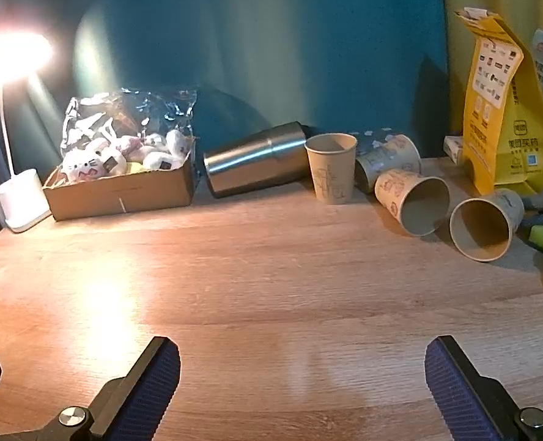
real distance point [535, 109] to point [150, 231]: 53.8 centimeters
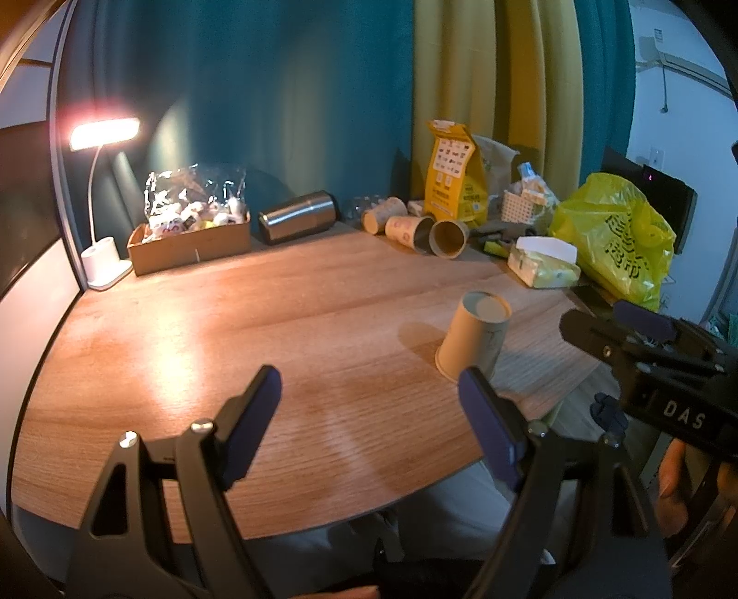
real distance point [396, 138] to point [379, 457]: 70.1 centimeters
